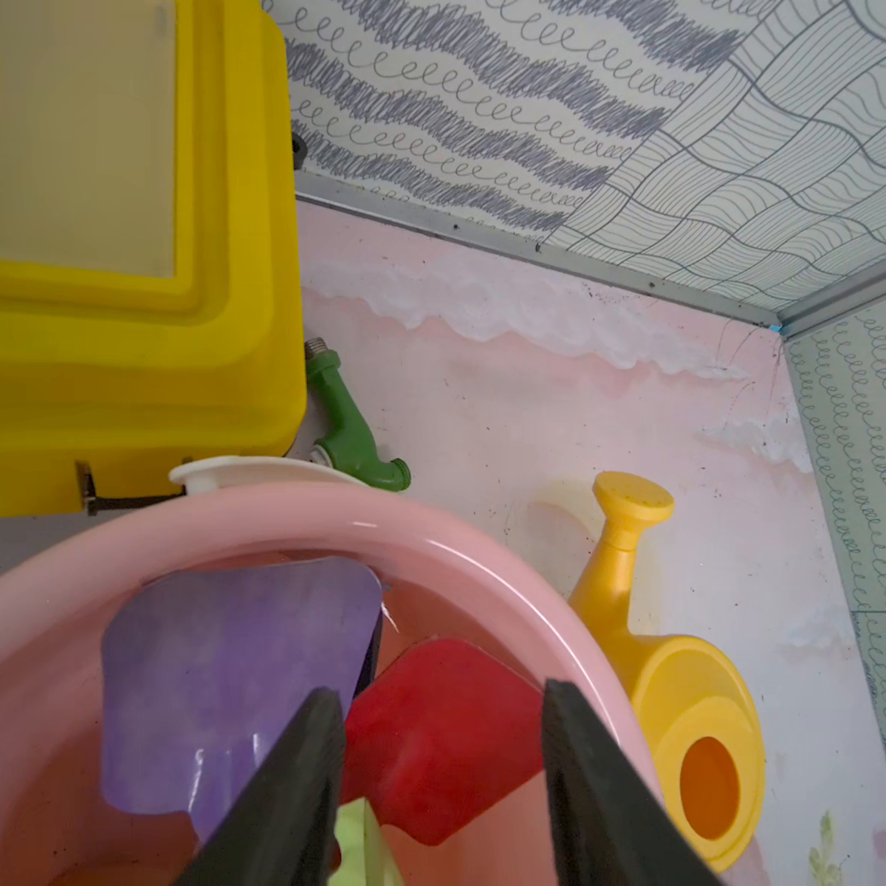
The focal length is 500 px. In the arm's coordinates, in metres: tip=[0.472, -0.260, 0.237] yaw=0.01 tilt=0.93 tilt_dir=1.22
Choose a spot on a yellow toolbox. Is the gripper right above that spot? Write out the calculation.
Yellow toolbox: pixel (11, 345)
Spot straight below the gripper: (276, 669)
Offset right in the picture: about -0.091 m
Offset up in the picture: about 0.070 m
Picture right, in the arm's axes = (cos(yaw), sin(yaw)) = (cos(0.01), sin(0.01)) = (1.000, 0.010)
Picture up, in the arm's axes = (-sin(yaw), cos(yaw)) = (-0.010, 1.000)
Move = offset right * picture right + offset up * picture up = -0.091 * (1.000, 0.010) + 0.070 * (-0.010, 1.000) = (-0.092, 0.069) m
Goal = tip + move = (0.472, -0.260) + (-0.092, 0.069) = (0.380, -0.191) m
Distance to move = sqrt((-0.092)^2 + 0.069^2) = 0.115 m
Lined up (within 0.02 m)? 0.115 >= 0.02, so no
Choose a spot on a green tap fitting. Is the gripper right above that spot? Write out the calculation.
Green tap fitting: pixel (349, 429)
Spot straight below the gripper: (276, 669)
Offset right in the picture: about 0.024 m
Offset up in the picture: about 0.129 m
Picture right, in the arm's axes = (cos(yaw), sin(yaw)) = (cos(0.01), sin(0.01)) = (1.000, 0.010)
Picture up, in the arm's axes = (-sin(yaw), cos(yaw)) = (-0.010, 1.000)
Move = offset right * picture right + offset up * picture up = 0.024 * (1.000, 0.010) + 0.129 * (-0.010, 1.000) = (0.023, 0.129) m
Goal = tip + move = (0.472, -0.260) + (0.023, 0.129) = (0.495, -0.131) m
Distance to move = sqrt(0.023^2 + 0.129^2) = 0.131 m
Lined up (within 0.02 m)? 0.131 >= 0.02, so no
